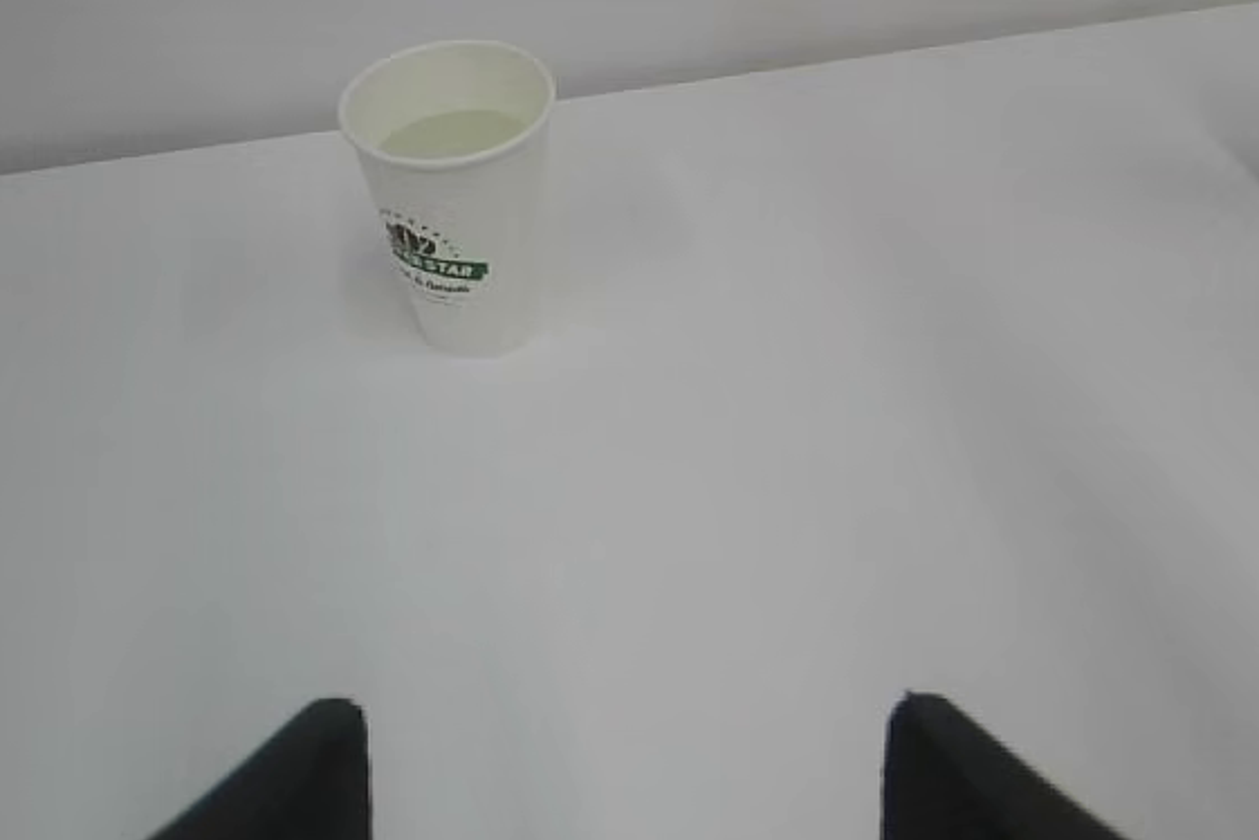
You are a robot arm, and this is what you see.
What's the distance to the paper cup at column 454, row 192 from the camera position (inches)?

16.8

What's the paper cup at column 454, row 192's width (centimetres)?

7.0

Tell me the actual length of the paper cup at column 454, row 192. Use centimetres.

13.2

